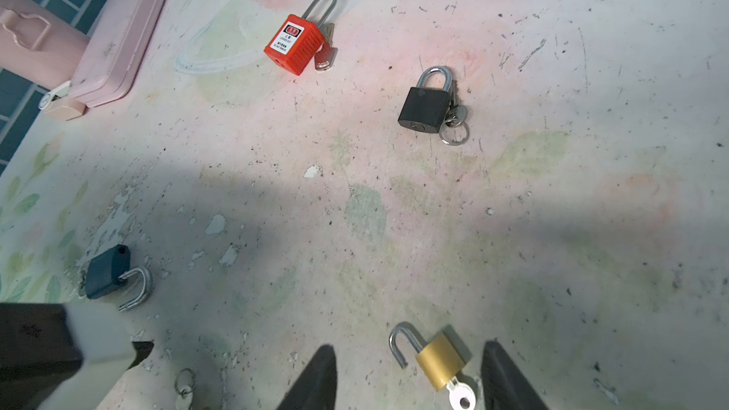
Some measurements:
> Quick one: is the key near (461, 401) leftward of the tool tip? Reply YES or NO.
NO.
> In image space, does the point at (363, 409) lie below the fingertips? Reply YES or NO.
YES.
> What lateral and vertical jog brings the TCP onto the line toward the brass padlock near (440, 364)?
Shift 2.1 cm to the right and 6.9 cm down.
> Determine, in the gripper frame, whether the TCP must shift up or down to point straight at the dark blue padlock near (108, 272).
For pointing at the dark blue padlock near (108, 272), the required vertical shift in the end effector's frame is down.
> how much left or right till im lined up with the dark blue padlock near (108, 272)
For the dark blue padlock near (108, 272): 26.6 cm to the left.
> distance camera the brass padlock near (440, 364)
About 16.7 cm.
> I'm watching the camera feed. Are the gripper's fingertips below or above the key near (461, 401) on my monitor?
The gripper's fingertips appear above the key near (461, 401) in the image.
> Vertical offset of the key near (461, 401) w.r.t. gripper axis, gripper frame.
8.6 cm down relative to the gripper axis.
